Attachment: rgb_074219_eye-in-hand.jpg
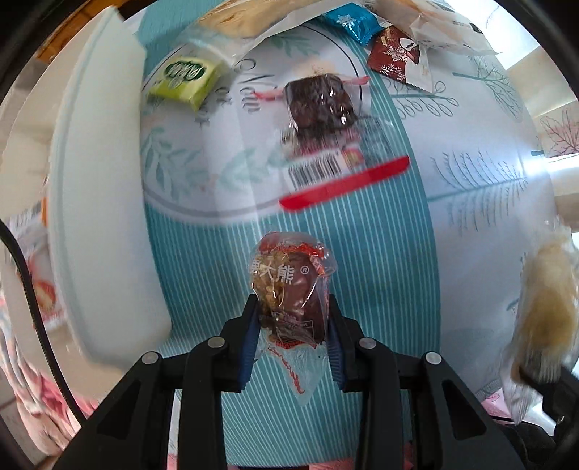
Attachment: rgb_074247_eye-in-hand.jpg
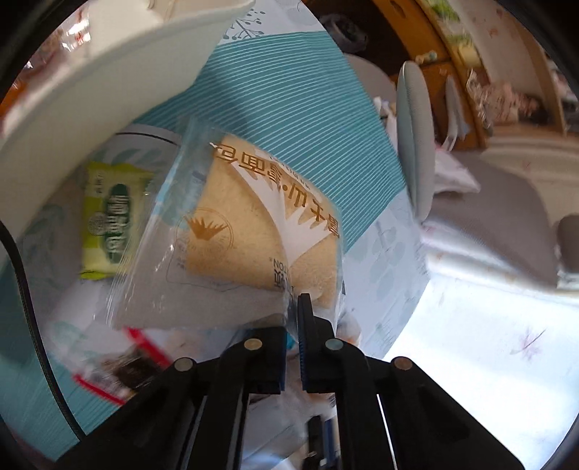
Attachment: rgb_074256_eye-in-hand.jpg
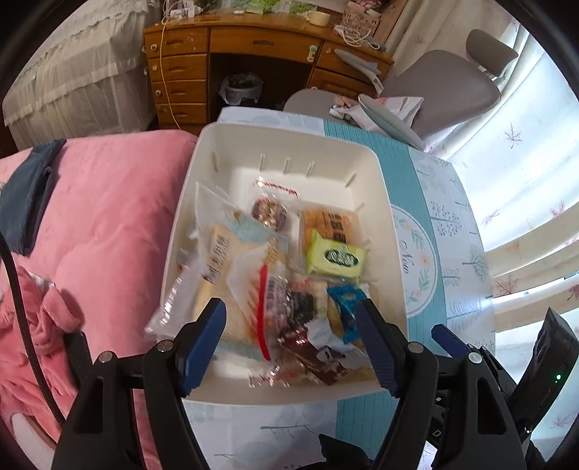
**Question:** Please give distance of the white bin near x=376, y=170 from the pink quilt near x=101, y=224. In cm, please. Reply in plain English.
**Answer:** A straight line from the white bin near x=376, y=170 to the pink quilt near x=101, y=224 would be 55.0 cm long.

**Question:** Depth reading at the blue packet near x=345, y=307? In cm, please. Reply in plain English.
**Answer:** The range from the camera to the blue packet near x=345, y=307 is 21.8 cm.

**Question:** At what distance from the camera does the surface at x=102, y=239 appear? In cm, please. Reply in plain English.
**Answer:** Relative to the camera, the surface at x=102, y=239 sits at a depth of 35.7 cm.

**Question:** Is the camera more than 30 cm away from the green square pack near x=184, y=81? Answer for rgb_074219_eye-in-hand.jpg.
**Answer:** No.

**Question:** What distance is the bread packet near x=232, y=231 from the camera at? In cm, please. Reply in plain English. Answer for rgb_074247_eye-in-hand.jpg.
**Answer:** The distance from the camera to the bread packet near x=232, y=231 is 10.4 cm.

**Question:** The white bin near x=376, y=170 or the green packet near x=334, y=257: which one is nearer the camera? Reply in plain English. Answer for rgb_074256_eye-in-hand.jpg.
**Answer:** Depth-wise, of the white bin near x=376, y=170 and the green packet near x=334, y=257, the nearer is the green packet.

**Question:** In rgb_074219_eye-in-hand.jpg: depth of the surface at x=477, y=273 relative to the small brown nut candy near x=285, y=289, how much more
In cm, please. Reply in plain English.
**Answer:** The offset in depth of the surface at x=477, y=273 relative to the small brown nut candy near x=285, y=289 is 3.1 cm.

